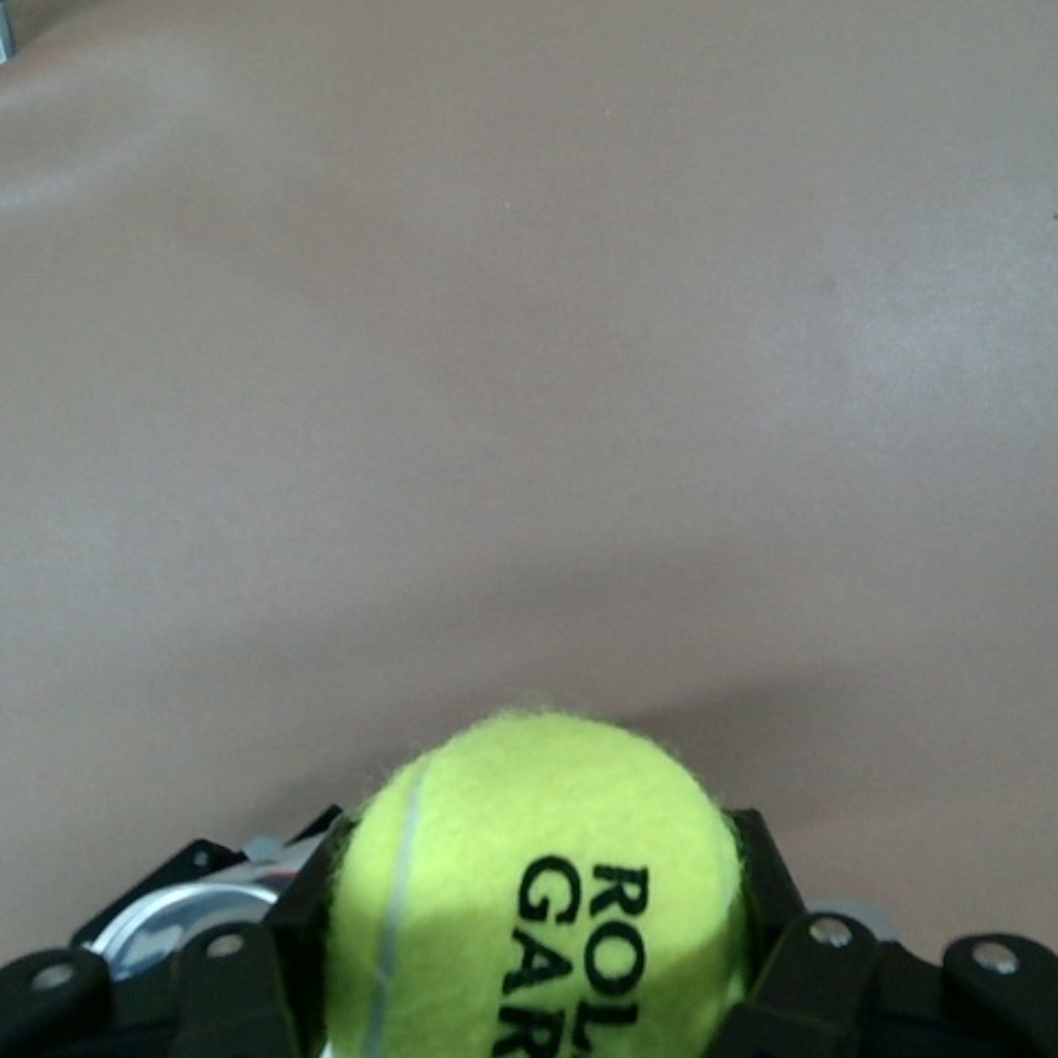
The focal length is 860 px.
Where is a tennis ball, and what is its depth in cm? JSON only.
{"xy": [541, 880], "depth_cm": 11.5}
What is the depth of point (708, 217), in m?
0.428
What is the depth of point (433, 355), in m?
0.453
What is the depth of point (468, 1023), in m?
0.110
